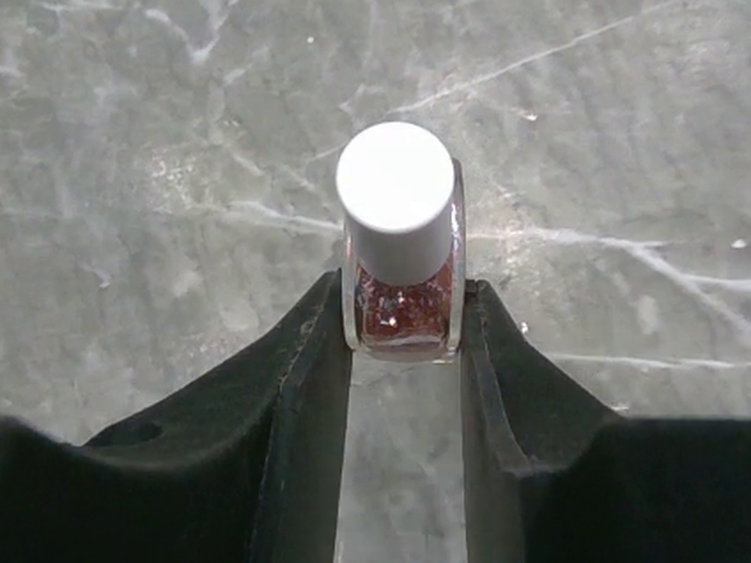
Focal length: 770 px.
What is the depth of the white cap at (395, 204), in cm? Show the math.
Real size ≈ 1.4 cm
Edges: (342, 204), (449, 204)
Size in pixels = 449 - 342 = 107 px
Depth = focal length * real size / size in pixels = 770 * 1.4 / 107 = 10.1 cm
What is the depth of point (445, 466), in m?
0.186
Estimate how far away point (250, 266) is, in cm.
20.1
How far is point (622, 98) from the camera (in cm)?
20.4
